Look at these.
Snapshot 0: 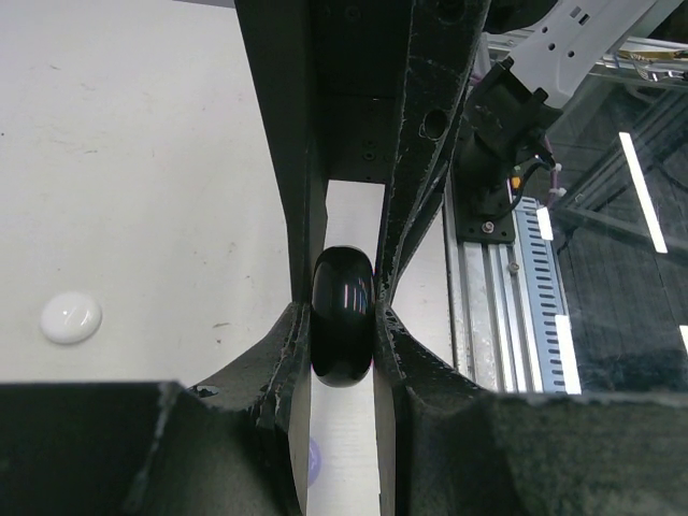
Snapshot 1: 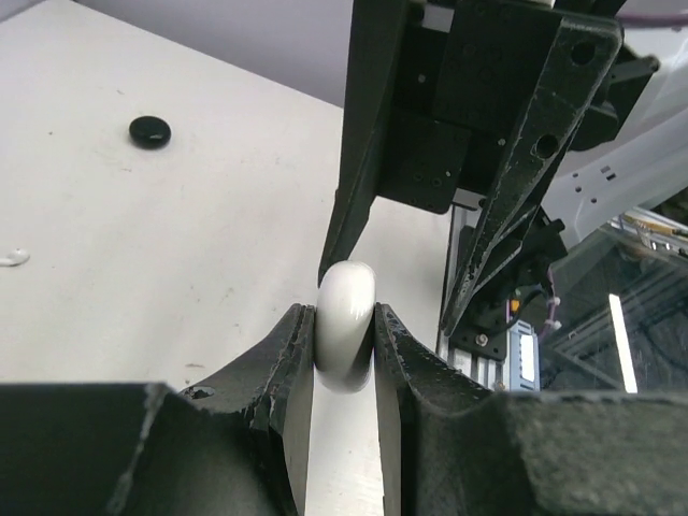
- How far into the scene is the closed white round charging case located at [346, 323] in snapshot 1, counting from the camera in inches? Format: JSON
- {"result_in": 5.4}
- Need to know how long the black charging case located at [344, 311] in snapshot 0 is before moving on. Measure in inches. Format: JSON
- {"result_in": 1.8}
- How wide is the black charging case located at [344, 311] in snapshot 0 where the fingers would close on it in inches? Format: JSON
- {"result_in": 0.8}
